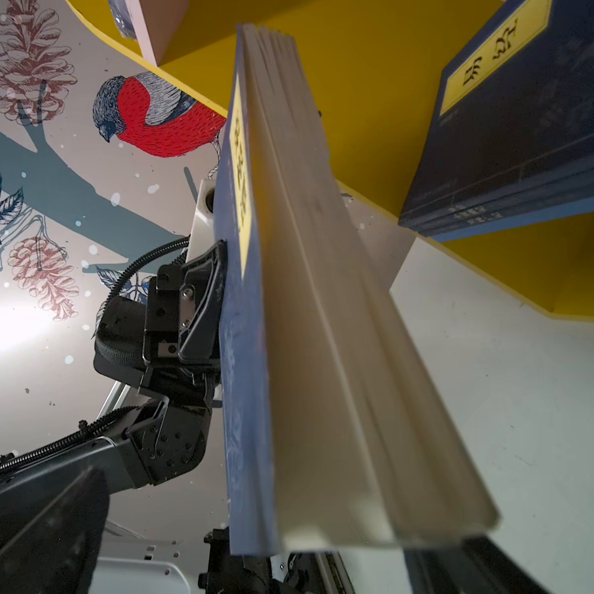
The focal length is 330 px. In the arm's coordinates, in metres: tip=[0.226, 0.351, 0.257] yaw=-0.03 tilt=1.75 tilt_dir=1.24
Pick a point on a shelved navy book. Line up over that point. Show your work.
Shelved navy book: pixel (581, 118)
Spot straight below the gripper: right of the picture
Gap right in the picture: about 0.171 m, after correcting for the viewing angle (in raw pixels, the point is left of the landing spot)
Gap up in the picture: about 0.061 m
Picture right, in the arm's axes = (cos(yaw), sin(yaw)) = (cos(-0.03), sin(-0.03)) = (1.000, -0.030)
Picture up, in the arm's axes = (-sin(yaw), cos(yaw)) = (0.030, 1.000)
Move = gap right * picture right + gap up * picture up = 0.171 * (1.000, -0.030) + 0.061 * (0.030, 1.000) = (0.173, 0.056) m
Goal = tip + move = (0.226, 0.351) + (0.173, 0.056) = (0.399, 0.407) m
Distance to move = sqrt(0.173^2 + 0.056^2) = 0.182 m
Lined up to begin with (within 0.02 m)? 0.182 >= 0.02, so no
